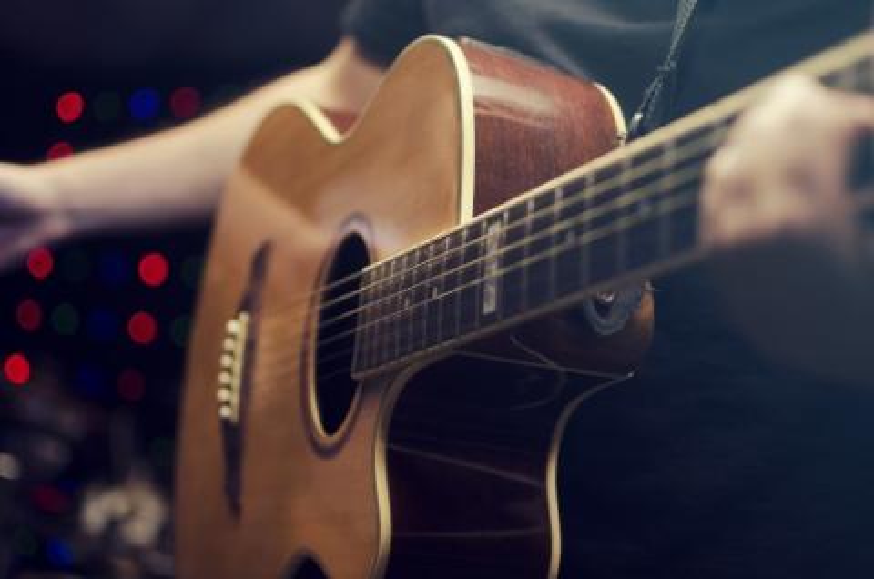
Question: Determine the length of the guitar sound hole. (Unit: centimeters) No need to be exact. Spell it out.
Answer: eleven centimetres

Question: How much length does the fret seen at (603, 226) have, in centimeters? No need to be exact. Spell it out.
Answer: five centimetres

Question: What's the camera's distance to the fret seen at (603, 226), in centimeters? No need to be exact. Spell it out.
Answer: seventy centimetres

